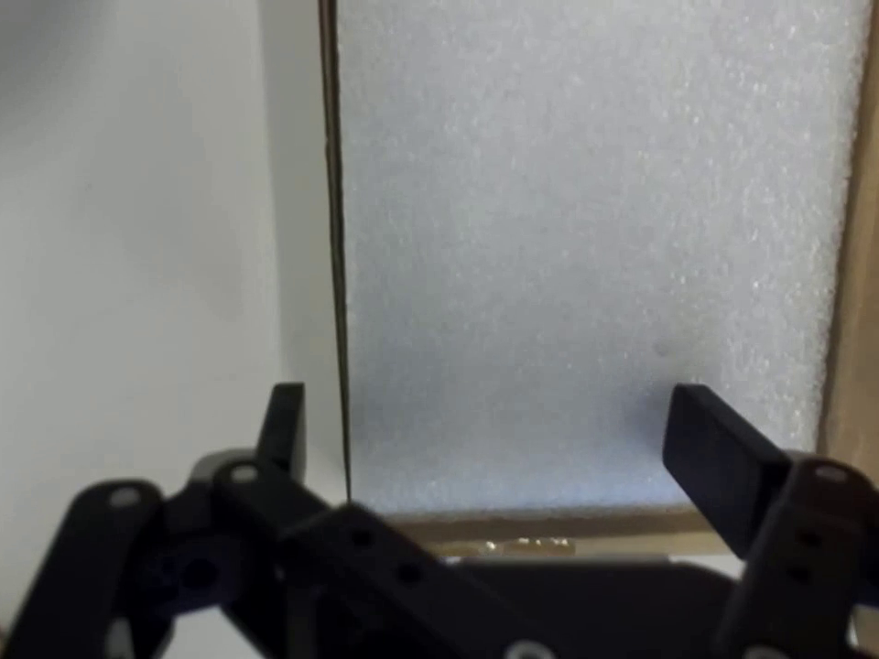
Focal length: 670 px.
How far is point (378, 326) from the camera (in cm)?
20.7
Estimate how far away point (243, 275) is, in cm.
20.4
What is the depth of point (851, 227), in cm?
19.6
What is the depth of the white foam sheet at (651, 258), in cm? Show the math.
Physical span ≈ 14.5 cm
Edge pixels: (346, 258), (836, 258)
Span in pixels = 836 − 346 = 490 px
Distance = focal length × physical span ÷ span in pixels = 670 × 14.5 ÷ 490 = 19.8 cm
